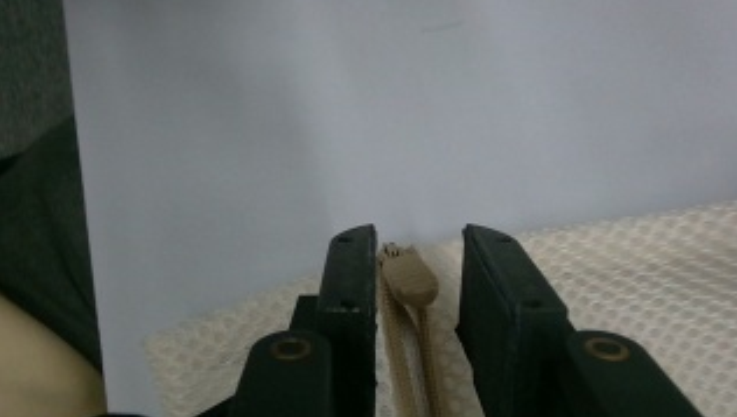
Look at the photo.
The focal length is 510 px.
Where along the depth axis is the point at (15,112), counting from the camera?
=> Approx. 909 mm.
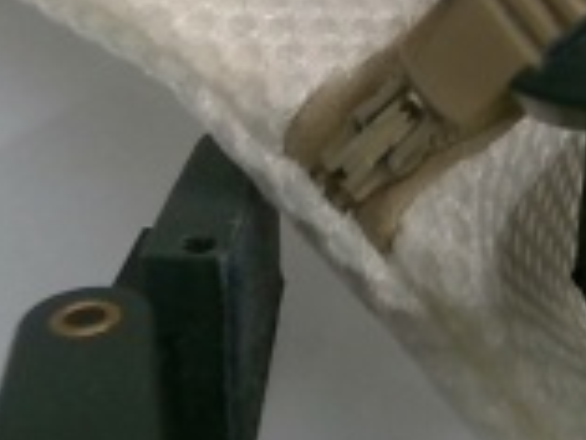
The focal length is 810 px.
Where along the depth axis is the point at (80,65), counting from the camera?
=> Approx. 137 mm.
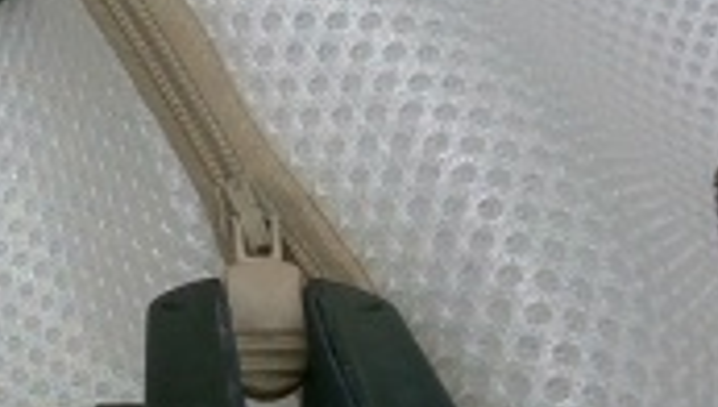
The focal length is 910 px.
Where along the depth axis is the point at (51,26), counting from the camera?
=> Approx. 139 mm.
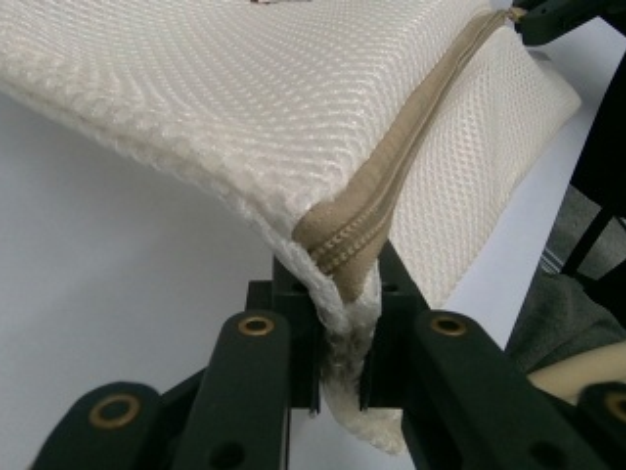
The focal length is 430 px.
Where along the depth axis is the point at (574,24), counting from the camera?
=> Approx. 254 mm.
